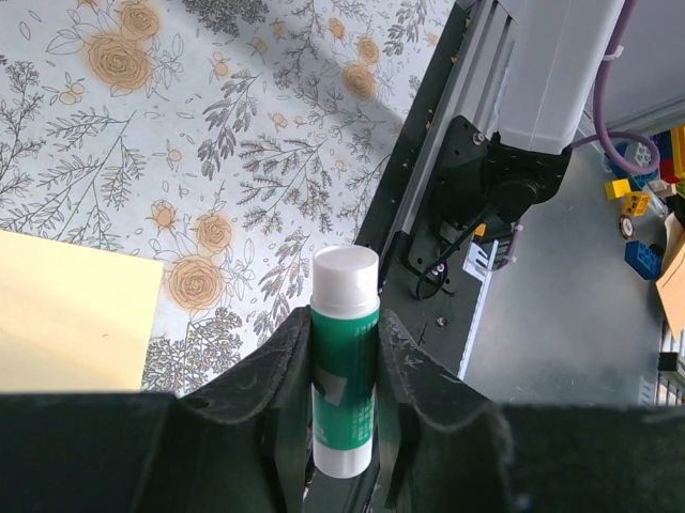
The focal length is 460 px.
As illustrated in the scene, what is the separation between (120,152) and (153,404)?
1.106 feet

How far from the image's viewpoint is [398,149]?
478 mm

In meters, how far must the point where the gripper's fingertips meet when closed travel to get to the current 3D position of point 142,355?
0.219

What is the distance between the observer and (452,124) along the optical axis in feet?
1.688

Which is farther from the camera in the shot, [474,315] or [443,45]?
[443,45]

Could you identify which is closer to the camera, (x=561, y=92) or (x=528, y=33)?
(x=528, y=33)

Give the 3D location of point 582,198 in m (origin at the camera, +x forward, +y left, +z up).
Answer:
(0.643, -0.340, 0.082)

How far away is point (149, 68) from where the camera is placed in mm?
351

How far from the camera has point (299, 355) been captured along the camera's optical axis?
105mm

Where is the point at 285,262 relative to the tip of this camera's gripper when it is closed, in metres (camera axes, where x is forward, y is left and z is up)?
(0.236, 0.048, 0.015)

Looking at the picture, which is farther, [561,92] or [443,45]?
[443,45]

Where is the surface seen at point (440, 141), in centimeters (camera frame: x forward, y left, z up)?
(50.6, -10.8, 12.7)

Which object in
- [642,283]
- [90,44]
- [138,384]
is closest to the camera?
[138,384]

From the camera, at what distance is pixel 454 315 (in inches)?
18.49

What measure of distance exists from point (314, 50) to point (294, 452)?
1.365 feet

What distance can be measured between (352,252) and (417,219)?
1.130 feet

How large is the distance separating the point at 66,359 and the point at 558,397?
1.673ft

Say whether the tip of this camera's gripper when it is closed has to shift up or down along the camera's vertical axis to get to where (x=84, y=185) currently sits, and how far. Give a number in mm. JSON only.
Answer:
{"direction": "up", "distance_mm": 69}

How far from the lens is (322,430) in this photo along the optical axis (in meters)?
0.138

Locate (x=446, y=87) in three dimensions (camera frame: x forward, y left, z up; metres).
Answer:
(0.538, -0.122, 0.199)

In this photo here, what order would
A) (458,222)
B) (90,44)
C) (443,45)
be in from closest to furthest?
1. (90,44)
2. (458,222)
3. (443,45)

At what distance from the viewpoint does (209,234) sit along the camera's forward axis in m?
0.355

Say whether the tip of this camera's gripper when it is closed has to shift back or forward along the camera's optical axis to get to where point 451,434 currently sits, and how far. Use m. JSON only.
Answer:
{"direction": "back", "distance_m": 0.107}

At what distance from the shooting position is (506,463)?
0.122 ft

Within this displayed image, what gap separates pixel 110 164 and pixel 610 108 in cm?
70.6

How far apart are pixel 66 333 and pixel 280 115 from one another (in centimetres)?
24.0

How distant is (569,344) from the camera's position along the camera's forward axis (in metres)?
0.571
